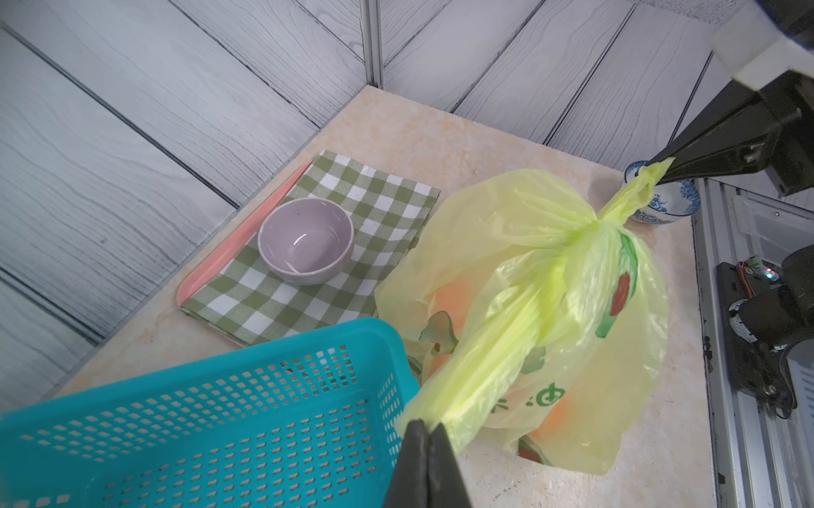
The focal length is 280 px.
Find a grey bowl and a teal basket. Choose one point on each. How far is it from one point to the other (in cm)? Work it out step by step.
Grey bowl: at (306, 231), depth ≈ 39.1 cm
Teal basket: at (261, 426), depth ≈ 30.3 cm
Gap across the image ≈ 20.5 cm
Depth gap = 39.1 − 30.3 = 8.8 cm
Straight-line distance = √(gap across the image² + depth gap²) = √(20.5² + 8.8²) = 22.3 cm
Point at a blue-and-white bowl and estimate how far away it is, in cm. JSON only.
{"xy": [676, 198], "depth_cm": 47.8}
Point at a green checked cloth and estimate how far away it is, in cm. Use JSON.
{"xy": [258, 309], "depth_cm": 35.3}
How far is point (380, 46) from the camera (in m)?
0.600
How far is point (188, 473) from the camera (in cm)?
27.7
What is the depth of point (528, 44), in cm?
51.4
